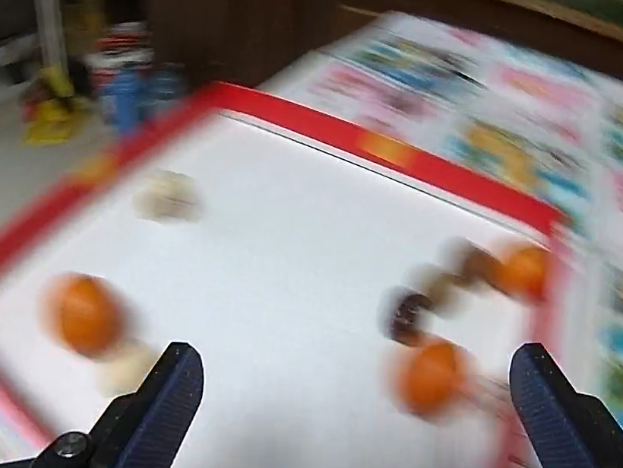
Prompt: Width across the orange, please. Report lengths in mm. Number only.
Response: 31

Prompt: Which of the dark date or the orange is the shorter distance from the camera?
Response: orange

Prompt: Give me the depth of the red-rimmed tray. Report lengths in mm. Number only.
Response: 339

